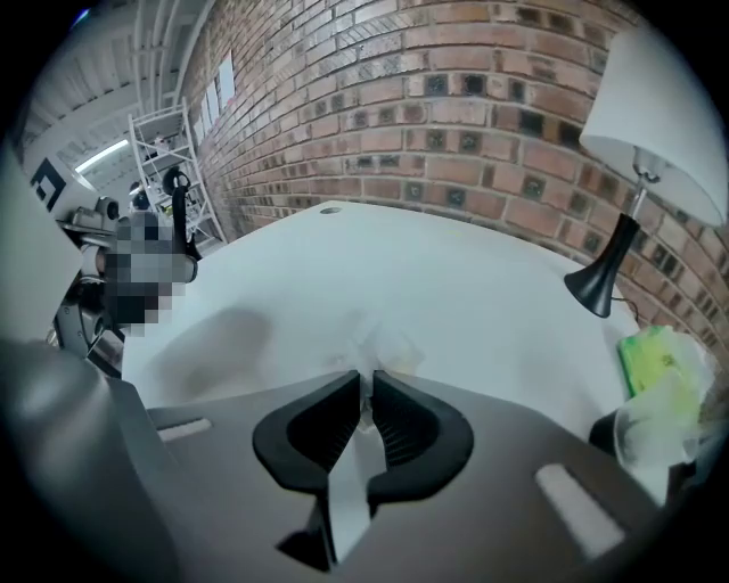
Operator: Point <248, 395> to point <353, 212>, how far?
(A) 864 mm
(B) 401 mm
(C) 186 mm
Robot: B
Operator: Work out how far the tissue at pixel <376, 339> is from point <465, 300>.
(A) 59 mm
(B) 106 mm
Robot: B
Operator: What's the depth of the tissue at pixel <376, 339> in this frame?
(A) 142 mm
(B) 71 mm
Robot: A
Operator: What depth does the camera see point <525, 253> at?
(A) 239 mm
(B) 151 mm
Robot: A
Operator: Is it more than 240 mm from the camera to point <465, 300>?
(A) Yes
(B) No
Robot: B
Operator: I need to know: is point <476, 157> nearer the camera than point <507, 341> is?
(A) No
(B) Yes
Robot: A
